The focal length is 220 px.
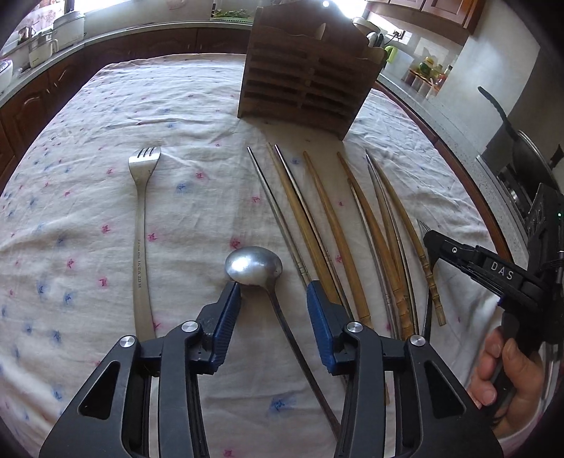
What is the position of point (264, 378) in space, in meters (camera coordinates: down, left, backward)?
(0.082, 0.004, -0.102)

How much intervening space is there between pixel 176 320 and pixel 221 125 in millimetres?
196

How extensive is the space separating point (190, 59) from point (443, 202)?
55.8 centimetres

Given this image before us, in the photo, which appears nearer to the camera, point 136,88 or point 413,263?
point 413,263

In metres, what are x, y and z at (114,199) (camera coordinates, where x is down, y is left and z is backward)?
(-0.025, 0.122, -0.136)

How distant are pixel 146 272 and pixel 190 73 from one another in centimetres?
36.1

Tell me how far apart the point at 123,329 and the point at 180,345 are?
63mm

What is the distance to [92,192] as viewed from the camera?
0.439ft

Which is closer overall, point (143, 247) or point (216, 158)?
point (143, 247)

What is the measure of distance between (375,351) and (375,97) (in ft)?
1.967

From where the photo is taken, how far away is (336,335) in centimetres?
7.3

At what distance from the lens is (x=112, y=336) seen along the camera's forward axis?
0.091 m

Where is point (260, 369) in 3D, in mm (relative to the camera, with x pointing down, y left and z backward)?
(78, 6, -104)

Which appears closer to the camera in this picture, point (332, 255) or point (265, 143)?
point (332, 255)

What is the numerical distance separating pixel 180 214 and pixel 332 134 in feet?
0.709

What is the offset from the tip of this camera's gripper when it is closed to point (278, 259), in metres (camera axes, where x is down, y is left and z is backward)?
(-0.016, -0.005, -0.011)

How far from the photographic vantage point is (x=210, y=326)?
0.078 meters

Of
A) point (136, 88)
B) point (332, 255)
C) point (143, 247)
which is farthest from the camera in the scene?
point (136, 88)

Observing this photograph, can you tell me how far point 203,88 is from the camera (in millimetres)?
259

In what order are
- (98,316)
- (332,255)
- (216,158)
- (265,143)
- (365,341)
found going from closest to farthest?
(365,341) → (98,316) → (332,255) → (216,158) → (265,143)

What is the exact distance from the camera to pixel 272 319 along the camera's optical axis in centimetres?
12.2

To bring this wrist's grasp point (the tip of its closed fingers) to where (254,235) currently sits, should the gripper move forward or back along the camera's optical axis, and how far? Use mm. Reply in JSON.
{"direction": "forward", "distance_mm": 20}

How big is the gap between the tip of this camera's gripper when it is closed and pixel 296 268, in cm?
2.4

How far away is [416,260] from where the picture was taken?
17.7 centimetres

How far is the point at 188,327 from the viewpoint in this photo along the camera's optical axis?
7.6 centimetres

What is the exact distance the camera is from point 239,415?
0.283ft

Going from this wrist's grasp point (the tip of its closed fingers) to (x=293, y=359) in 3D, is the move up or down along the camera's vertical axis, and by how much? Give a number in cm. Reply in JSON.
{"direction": "down", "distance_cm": 4.0}
